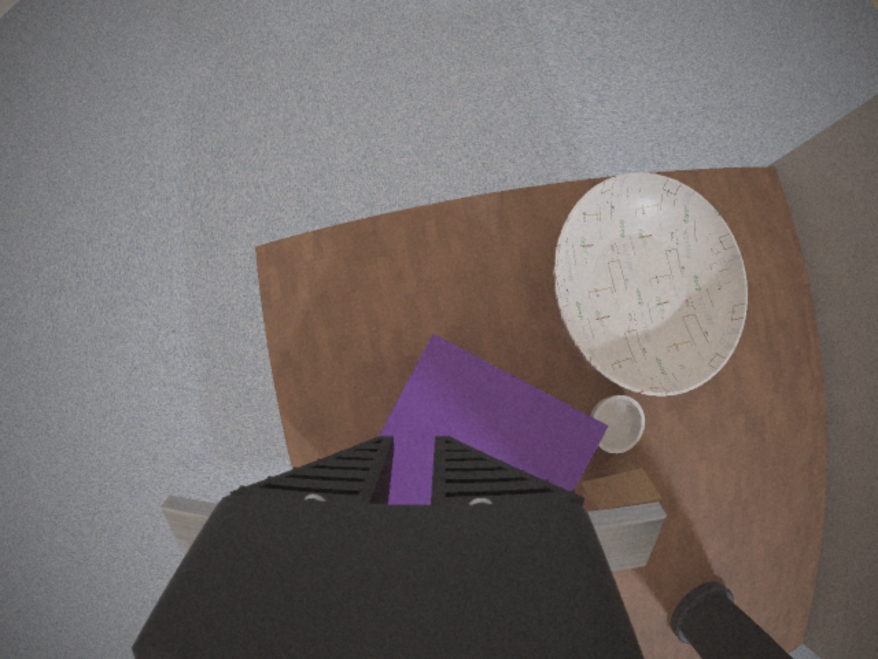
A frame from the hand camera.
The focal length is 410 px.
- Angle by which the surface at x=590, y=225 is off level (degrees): 36 degrees
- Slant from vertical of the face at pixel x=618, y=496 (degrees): 37 degrees
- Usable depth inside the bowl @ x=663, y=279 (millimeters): 49 mm
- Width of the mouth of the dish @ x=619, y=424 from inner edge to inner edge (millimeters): 51 mm
